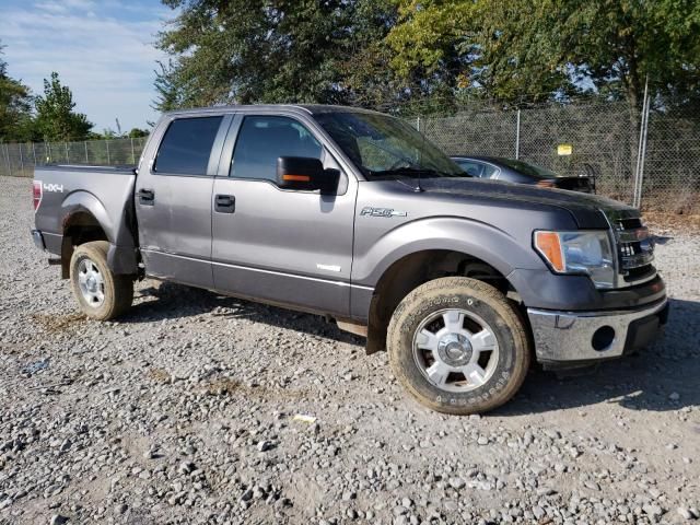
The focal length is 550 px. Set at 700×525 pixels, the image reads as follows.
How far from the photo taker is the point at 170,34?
891 inches

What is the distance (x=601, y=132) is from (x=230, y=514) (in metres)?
12.1

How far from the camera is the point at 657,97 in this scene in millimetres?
11836

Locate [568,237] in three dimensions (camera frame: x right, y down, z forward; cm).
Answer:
(122, -14, 307)

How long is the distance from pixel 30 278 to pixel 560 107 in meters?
11.0

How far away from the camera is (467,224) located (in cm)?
329

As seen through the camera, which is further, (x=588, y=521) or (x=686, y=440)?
(x=686, y=440)

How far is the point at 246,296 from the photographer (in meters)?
4.36

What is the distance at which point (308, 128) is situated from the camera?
398cm

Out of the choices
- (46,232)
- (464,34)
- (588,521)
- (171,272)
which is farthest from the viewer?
(464,34)

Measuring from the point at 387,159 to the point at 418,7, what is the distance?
16.2 m

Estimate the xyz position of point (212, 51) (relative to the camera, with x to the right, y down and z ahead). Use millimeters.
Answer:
(-5180, -7946, 20750)

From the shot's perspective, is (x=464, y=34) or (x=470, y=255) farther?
(x=464, y=34)

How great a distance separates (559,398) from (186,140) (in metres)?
3.58

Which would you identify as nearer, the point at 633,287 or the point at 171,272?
the point at 633,287

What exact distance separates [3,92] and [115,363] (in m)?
51.3

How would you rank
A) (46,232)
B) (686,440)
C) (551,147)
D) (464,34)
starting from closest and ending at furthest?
1. (686,440)
2. (46,232)
3. (551,147)
4. (464,34)

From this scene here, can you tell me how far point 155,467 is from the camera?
9.45ft

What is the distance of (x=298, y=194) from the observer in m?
3.90

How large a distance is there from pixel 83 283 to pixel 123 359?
143cm

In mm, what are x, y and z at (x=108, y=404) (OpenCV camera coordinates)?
(-1593, 935, 3631)

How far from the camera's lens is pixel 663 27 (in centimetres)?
1142

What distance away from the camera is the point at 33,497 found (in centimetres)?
266
